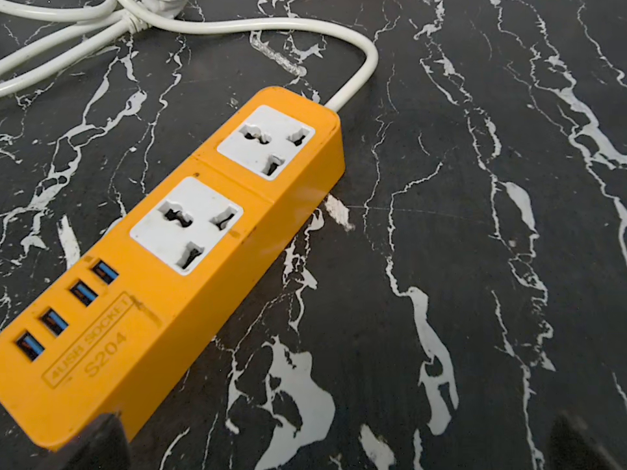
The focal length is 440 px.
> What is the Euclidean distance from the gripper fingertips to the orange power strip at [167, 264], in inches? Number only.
3.8
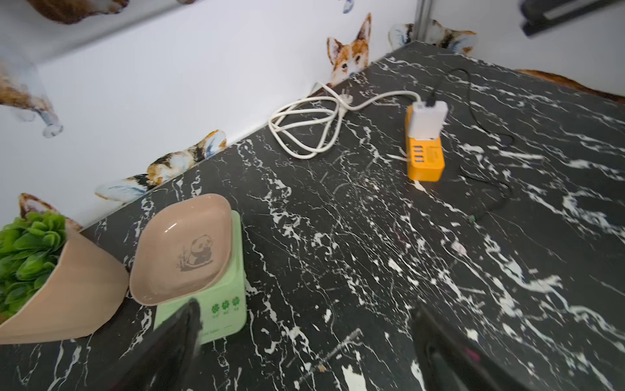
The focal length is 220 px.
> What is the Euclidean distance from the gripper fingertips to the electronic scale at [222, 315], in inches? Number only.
9.9
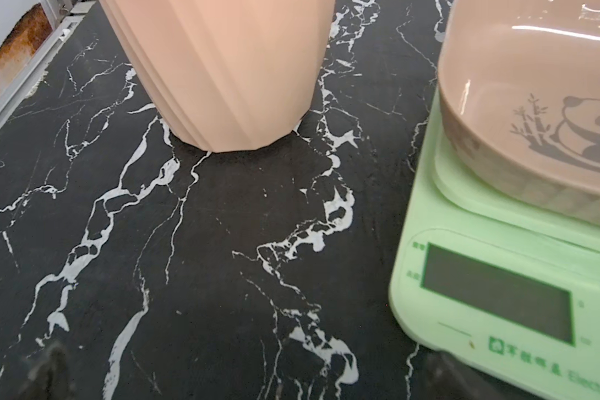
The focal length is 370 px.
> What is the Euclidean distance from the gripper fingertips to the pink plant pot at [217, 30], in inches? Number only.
4.7
